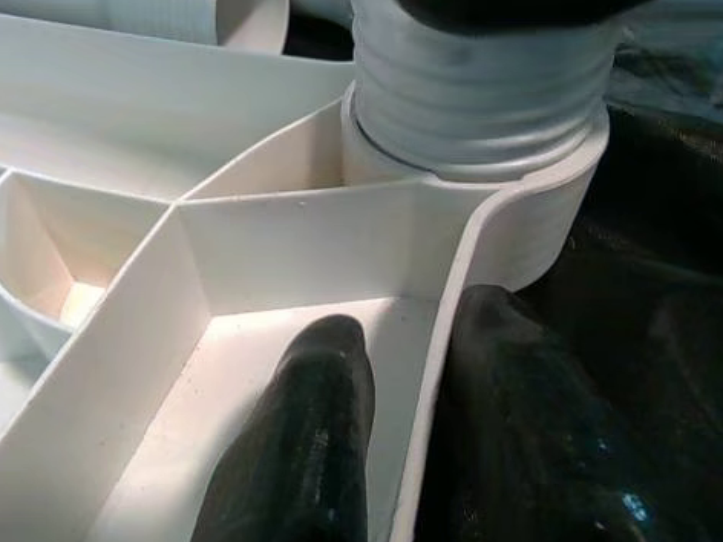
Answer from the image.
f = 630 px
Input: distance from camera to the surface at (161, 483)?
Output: 11.0 cm
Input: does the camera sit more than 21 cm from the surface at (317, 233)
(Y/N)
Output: N
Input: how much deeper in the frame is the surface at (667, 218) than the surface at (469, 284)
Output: 3.1 cm
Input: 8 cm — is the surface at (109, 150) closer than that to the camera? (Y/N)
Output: N
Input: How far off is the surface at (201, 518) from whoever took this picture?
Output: 6.5 cm
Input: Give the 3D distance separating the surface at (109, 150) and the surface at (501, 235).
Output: 12.2 cm
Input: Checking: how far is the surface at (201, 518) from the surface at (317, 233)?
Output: 6.4 cm
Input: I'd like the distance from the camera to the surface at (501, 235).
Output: 11.0 cm
